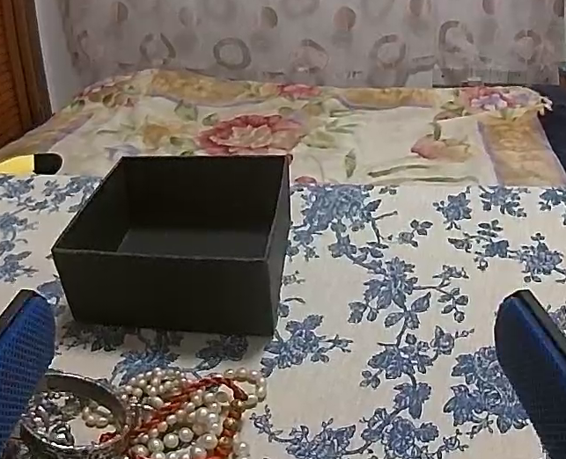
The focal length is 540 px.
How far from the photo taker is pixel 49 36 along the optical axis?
7.096 ft

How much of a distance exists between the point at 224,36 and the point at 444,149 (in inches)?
51.68

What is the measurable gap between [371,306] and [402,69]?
198.7 centimetres

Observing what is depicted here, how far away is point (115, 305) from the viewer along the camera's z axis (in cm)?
31.1

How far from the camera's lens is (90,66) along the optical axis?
228.5 centimetres

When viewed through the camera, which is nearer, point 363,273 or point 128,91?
point 363,273

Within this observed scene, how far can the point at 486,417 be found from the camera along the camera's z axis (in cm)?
25.0

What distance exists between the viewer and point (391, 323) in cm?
31.6

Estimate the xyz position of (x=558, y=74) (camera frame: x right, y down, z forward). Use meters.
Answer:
(1.145, -0.604, 1.968)

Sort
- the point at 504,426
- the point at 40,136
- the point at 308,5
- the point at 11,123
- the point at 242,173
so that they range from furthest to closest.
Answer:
the point at 308,5 → the point at 11,123 → the point at 40,136 → the point at 242,173 → the point at 504,426

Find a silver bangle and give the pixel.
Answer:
(70,418)

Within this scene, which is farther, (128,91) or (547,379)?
(128,91)

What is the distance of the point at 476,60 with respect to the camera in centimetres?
206.4

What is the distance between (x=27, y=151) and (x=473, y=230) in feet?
3.414

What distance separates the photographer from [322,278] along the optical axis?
1.170ft

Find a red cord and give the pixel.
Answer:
(189, 418)

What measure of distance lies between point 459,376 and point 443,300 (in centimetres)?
6.4

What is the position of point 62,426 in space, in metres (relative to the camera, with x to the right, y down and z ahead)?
(-0.114, 0.107, 0.256)

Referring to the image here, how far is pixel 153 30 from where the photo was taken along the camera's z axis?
7.096 feet
